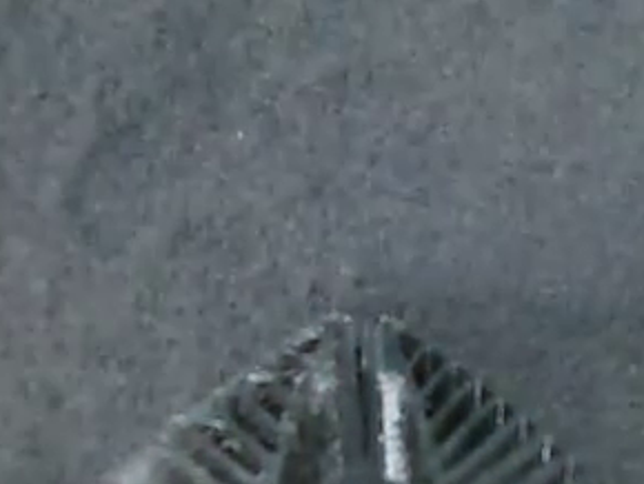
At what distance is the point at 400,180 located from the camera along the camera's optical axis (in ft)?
0.414

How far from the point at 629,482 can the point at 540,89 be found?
0.176 ft

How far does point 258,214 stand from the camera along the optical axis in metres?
0.128

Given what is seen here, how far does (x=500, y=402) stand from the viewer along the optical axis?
0.107m

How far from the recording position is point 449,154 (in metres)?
0.125

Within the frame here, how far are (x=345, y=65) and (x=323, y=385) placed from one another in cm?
3.9

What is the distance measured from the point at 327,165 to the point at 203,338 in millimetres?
27

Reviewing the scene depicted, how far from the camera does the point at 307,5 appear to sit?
12.3 cm

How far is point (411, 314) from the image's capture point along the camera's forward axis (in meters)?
0.129

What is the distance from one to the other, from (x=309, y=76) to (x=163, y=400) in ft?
0.149

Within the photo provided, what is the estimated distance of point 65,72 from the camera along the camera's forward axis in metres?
0.126

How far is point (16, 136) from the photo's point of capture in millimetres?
128

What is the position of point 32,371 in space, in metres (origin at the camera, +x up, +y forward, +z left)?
(-0.016, 0.133, 0.036)

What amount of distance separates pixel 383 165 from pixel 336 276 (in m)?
0.015

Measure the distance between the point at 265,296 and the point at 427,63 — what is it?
36 millimetres

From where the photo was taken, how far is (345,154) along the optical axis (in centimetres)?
12.6

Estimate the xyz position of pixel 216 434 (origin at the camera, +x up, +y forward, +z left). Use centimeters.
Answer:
(-1.9, 10.5, 1.1)

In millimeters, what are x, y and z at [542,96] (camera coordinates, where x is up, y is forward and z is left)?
(18, 124, -28)
